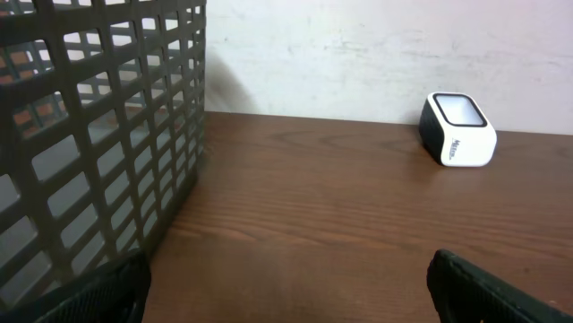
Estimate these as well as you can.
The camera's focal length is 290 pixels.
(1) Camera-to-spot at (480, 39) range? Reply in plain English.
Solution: From the viewpoint of this photo, the spot at (480, 39) is 50.8 cm away.
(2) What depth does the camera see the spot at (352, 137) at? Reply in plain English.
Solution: The spot at (352, 137) is at a depth of 54.2 cm.
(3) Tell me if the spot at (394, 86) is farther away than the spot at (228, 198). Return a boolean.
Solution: True
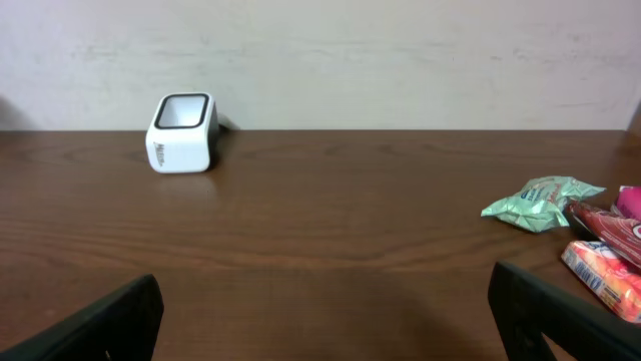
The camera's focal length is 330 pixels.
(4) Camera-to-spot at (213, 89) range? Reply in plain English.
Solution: From the viewpoint of this photo, the spot at (213, 89) is 56.1 cm away.
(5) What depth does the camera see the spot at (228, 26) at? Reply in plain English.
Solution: The spot at (228, 26) is at a depth of 50.4 cm.
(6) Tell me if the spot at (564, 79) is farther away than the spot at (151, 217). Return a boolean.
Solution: True
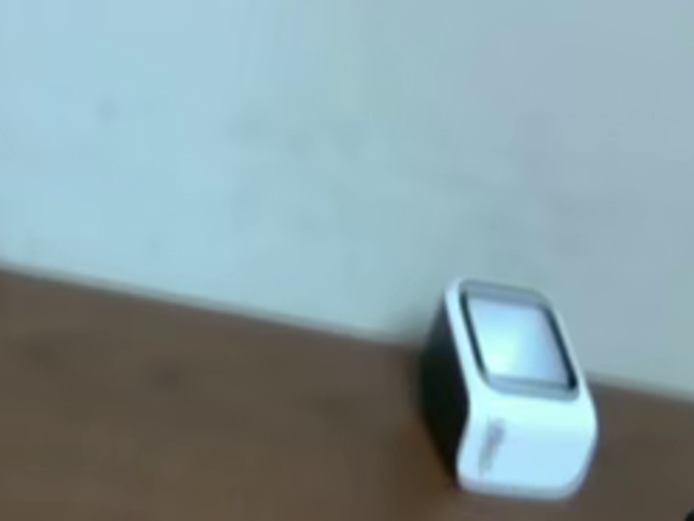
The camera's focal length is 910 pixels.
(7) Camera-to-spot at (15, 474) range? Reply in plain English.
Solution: From the viewpoint of this photo, the spot at (15, 474) is 47.0 cm away.
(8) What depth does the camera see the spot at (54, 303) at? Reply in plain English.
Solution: The spot at (54, 303) is at a depth of 61.8 cm.
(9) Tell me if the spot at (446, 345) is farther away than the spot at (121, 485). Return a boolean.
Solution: True
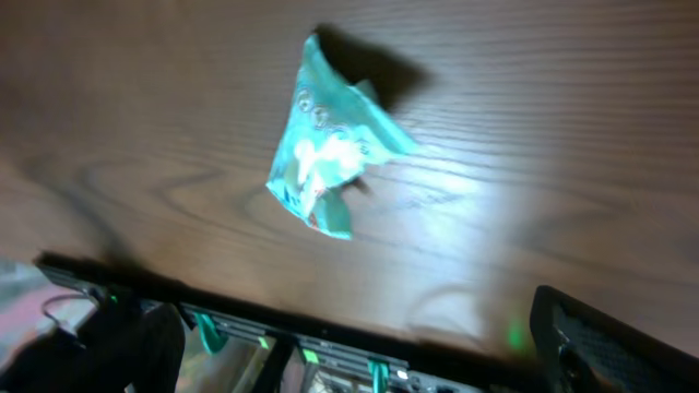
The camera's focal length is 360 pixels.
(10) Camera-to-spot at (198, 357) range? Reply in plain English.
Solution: From the viewpoint of this photo, the spot at (198, 357) is 49.2 cm away.
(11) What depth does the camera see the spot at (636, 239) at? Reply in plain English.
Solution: The spot at (636, 239) is at a depth of 21.3 cm.
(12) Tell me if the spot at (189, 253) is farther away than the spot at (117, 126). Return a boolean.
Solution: True
